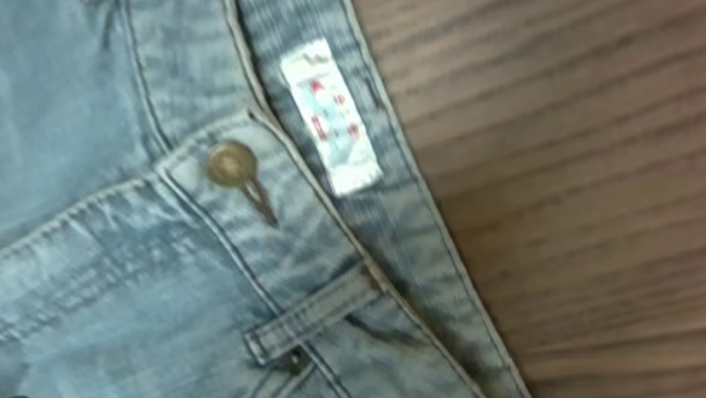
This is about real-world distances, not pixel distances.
I want to know how far the point at [47, 166] is from the point at [513, 158].
0.175 m

Distance of the point at [47, 166] from the lens?
0.212 m

Distance of the point at [423, 241] from the lens?
0.199 m

Taking depth into account, what's the distance between the point at [630, 19] and the point at [355, 120]?
0.090 m

At what distance from the camera does the point at [513, 158] appear?
0.195 m

How far do you reckon the point at [423, 241] is from the point at [296, 163]?
0.052 m

What's the depth of the point at [355, 120] in this frame?
0.198 m

